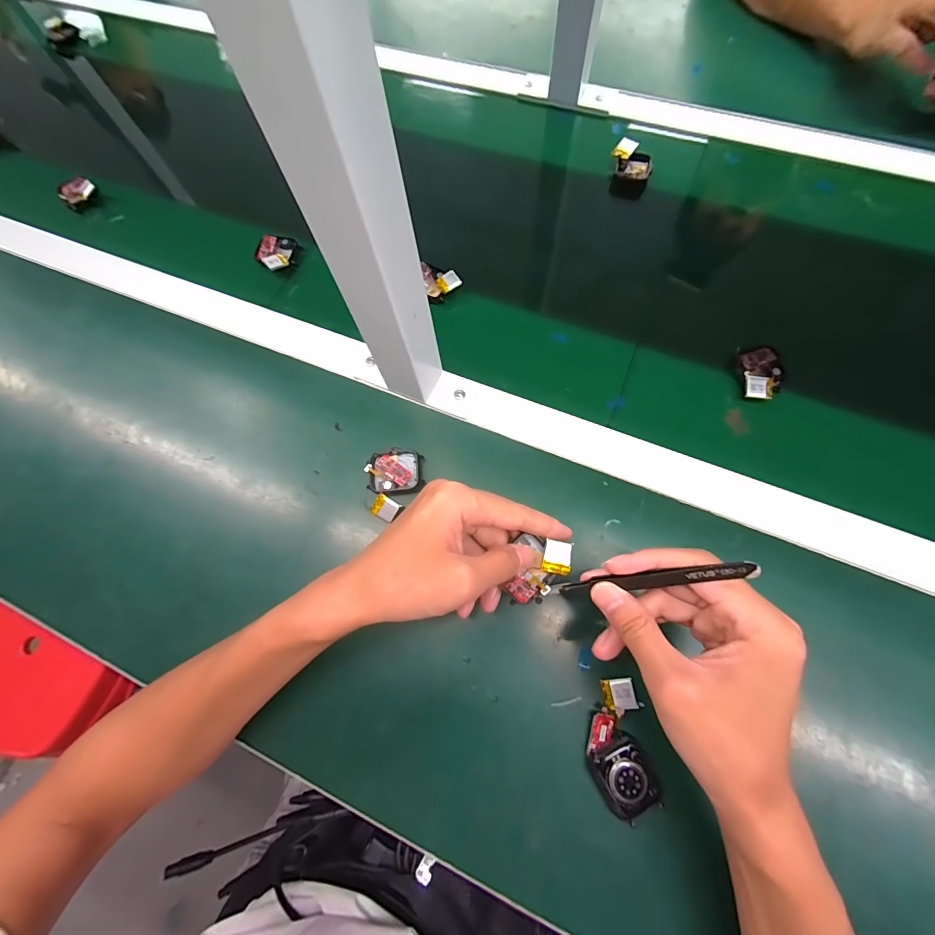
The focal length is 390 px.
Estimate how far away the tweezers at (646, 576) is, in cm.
22.8
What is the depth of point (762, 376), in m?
0.346
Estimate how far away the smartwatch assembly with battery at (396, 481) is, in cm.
33.4
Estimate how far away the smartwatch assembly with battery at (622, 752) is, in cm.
26.9
